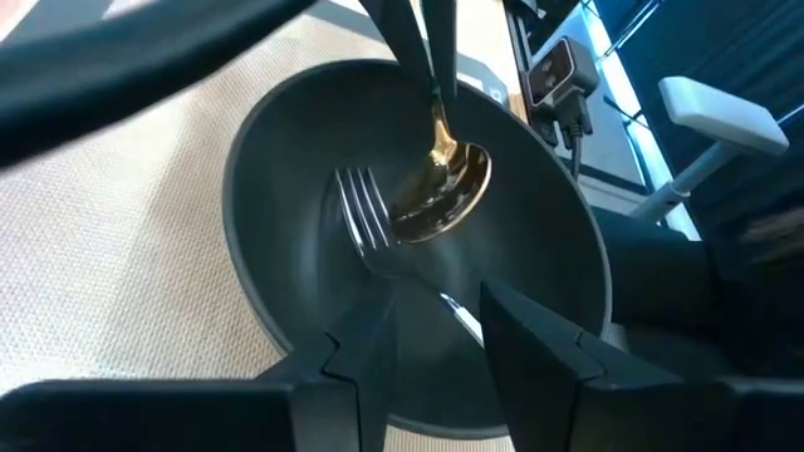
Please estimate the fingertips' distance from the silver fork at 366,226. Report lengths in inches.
~4.5 inches.
